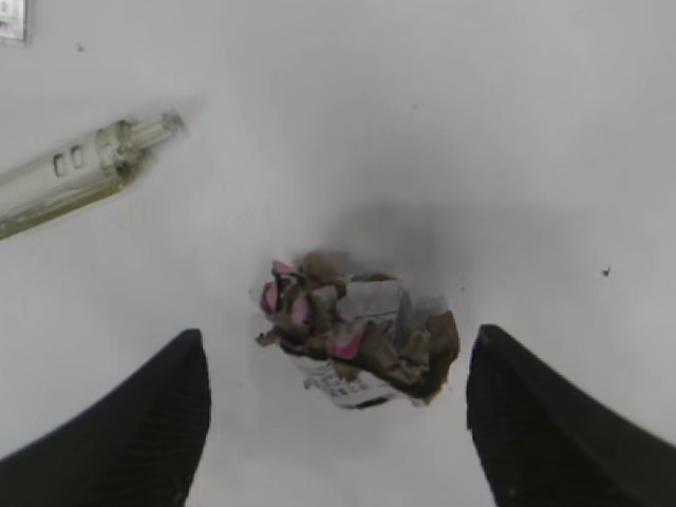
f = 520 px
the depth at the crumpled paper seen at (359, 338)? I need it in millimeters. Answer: 128 mm.
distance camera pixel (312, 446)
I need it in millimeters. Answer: 162 mm or so.
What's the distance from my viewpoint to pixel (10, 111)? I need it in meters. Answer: 0.137 m from the camera.
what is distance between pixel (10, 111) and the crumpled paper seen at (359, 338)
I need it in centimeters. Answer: My estimate is 10.8 cm.
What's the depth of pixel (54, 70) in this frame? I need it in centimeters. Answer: Pixel (54, 70) sits about 13.4 cm away.
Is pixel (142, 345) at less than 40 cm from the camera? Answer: Yep
